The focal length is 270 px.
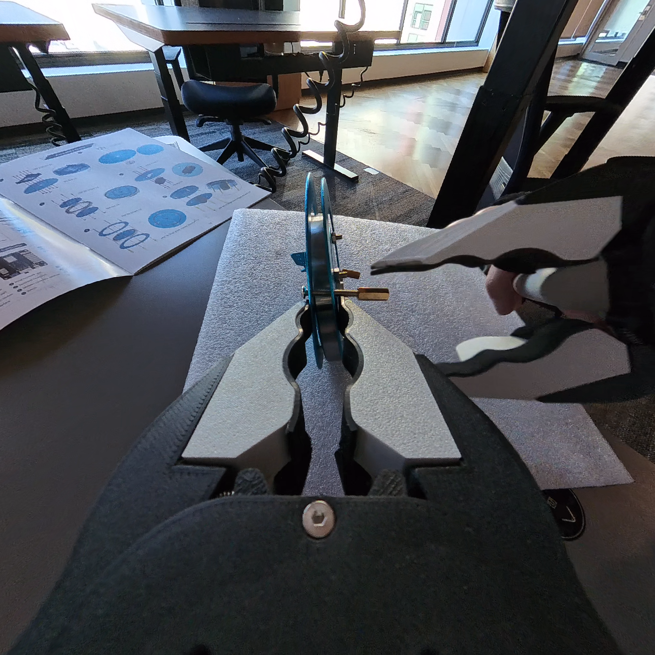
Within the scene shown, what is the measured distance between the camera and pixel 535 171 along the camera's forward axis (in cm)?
230.2

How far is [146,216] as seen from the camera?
0.314 m

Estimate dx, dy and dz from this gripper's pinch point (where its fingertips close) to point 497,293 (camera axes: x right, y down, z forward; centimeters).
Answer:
(11.3, -0.8, 2.8)

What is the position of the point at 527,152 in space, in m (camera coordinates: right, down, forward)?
(0.455, -0.397, 0.624)

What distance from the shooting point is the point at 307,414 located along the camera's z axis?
0.182 meters

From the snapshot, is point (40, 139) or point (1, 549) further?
point (40, 139)

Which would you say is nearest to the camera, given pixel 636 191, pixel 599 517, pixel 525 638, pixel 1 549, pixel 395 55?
pixel 525 638

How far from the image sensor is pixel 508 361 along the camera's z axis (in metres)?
0.124

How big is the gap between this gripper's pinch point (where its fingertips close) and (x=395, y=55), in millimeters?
5251

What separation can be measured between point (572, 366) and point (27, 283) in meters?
0.368

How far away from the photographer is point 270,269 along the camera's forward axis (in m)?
0.272

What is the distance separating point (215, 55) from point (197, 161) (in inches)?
38.79

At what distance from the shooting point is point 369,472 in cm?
7.4

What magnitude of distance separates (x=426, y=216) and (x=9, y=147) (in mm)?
2919

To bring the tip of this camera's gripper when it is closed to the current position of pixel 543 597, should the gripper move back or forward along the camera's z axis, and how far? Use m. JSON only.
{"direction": "back", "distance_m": 0.111}

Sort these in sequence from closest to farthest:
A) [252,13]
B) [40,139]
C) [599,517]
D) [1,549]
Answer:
1. [1,549]
2. [599,517]
3. [252,13]
4. [40,139]

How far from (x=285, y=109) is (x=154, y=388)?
144.10 inches

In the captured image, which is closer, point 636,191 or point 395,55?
point 636,191

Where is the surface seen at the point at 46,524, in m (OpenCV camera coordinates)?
(-0.144, 0.101, 0.141)

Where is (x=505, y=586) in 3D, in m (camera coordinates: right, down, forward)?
(0.027, 0.040, 0.042)

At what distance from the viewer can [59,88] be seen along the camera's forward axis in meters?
2.069

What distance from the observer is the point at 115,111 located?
234.6 cm

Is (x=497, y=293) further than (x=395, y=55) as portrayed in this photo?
No

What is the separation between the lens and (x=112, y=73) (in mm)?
2193

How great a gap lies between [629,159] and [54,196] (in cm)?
49.2

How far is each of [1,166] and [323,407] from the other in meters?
0.506

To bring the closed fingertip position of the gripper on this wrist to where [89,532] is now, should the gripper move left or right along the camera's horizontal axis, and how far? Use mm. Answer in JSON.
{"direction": "left", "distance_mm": 45}
